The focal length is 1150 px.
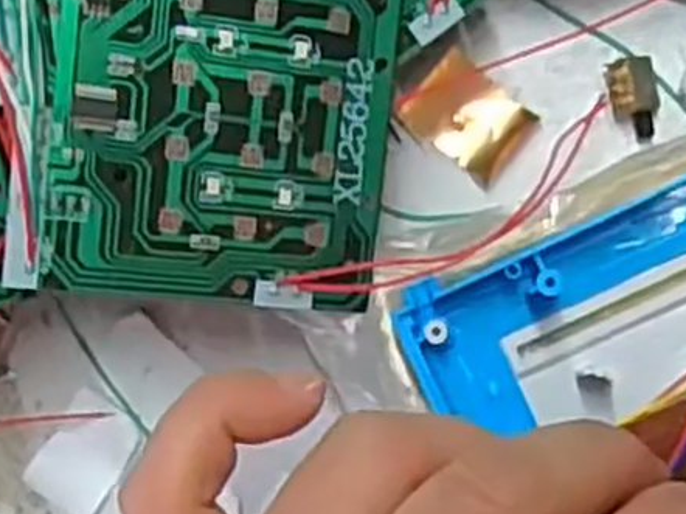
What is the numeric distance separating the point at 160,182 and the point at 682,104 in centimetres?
12.3

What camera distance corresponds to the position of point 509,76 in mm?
273

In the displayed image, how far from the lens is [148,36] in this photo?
224 mm

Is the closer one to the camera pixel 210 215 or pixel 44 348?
pixel 210 215

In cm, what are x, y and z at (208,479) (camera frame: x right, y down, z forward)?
(-2.3, 3.7, 19.2)

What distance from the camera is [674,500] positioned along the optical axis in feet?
0.602

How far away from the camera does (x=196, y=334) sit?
0.283m

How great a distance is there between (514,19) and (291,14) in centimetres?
6.7

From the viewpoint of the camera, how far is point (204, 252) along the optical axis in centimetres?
23.0

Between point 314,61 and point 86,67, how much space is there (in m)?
0.045

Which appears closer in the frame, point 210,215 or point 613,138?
point 210,215

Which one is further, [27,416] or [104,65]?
[27,416]

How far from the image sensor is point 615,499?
0.179m

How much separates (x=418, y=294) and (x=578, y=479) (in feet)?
0.227

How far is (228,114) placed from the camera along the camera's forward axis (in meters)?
0.229

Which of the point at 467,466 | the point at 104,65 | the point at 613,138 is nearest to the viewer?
the point at 467,466

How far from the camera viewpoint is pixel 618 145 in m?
0.269

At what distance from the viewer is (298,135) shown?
0.234 metres

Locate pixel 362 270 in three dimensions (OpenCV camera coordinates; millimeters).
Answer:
(4, 3, 242)

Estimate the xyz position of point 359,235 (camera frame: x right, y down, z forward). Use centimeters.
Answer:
(0.3, -0.5, 24.1)

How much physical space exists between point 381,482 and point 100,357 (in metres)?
0.122

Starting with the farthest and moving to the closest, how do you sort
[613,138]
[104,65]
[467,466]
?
[613,138] → [104,65] → [467,466]

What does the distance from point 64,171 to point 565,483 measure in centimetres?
11.1
